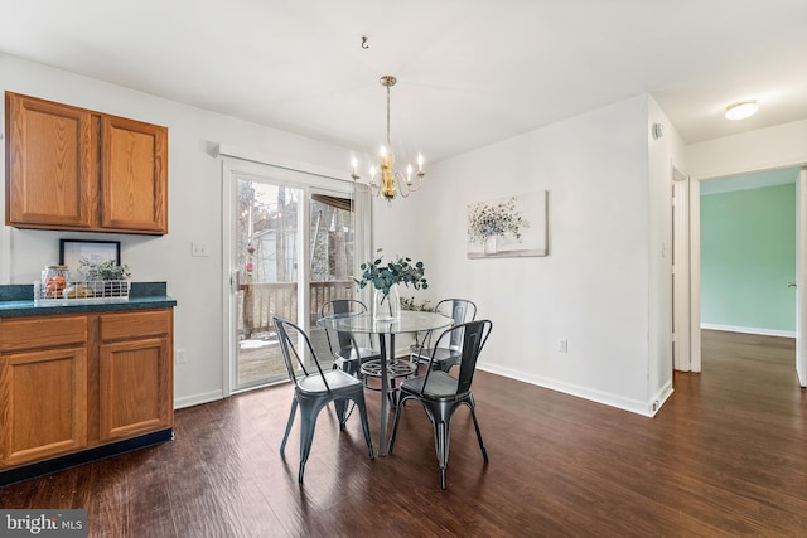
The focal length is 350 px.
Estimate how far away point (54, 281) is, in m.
2.28
